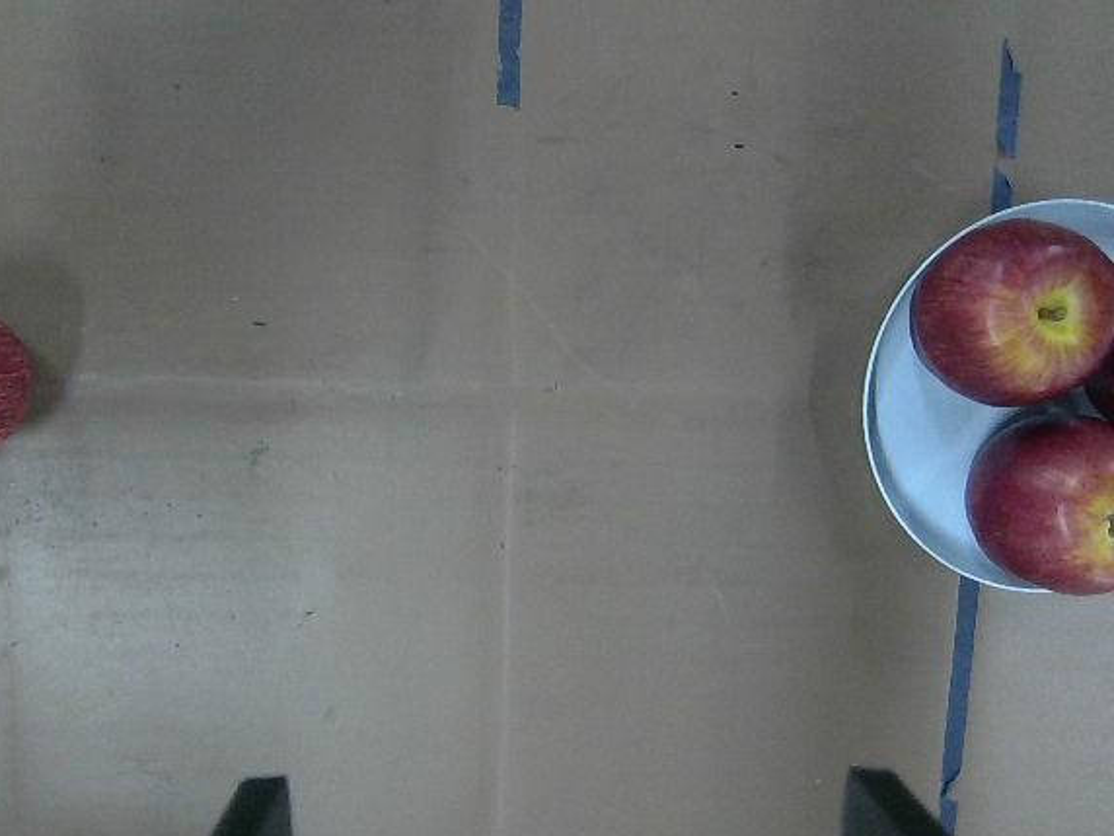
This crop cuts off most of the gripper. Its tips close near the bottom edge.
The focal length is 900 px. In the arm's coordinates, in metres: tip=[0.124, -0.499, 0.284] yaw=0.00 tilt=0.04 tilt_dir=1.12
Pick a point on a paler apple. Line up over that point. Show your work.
Paler apple: at (1042, 476)
Going straight down, the gripper lands at: (513, 552)
Error right in the image ≈ 0.227 m
Error up in the image ≈ 0.036 m
Image right, in the arm's axes = (cos(yaw), sin(yaw)) = (cos(0.00), sin(0.00)) = (1.000, 0.000)
Image up, in the arm's axes = (-sin(yaw), cos(yaw)) = (0.000, 1.000)
Move = error right × image right + error up × image up = 0.227 × (1.000, 0.000) + 0.036 × (0.000, 1.000) = (0.227, 0.036) m
Target = tip + move = (0.124, -0.499) + (0.227, 0.036) = (0.351, -0.463) m
Distance to move = √(0.227² + 0.036²) = 0.230 m
Lined up to begin with (within 0.02 m)? 0.230 ≥ 0.02, so no
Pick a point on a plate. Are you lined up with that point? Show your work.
Plate: at (926, 433)
Going straight down, the gripper lands at: (513, 552)
Error right in the image ≈ 0.200 m
Error up in the image ≈ 0.054 m
Image right, in the arm's axes = (cos(yaw), sin(yaw)) = (cos(0.00), sin(0.00)) = (1.000, 0.000)
Image up, in the arm's axes = (-sin(yaw), cos(yaw)) = (0.000, 1.000)
Move = error right × image right + error up × image up = 0.200 × (1.000, 0.000) + 0.054 × (0.000, 1.000) = (0.200, 0.054) m
Target = tip + move = (0.124, -0.499) + (0.200, 0.054) = (0.324, -0.445) m
Distance to move = √(0.200² + 0.054²) = 0.207 m
Lined up (within 0.02 m)? 0.207 ≥ 0.02, so no
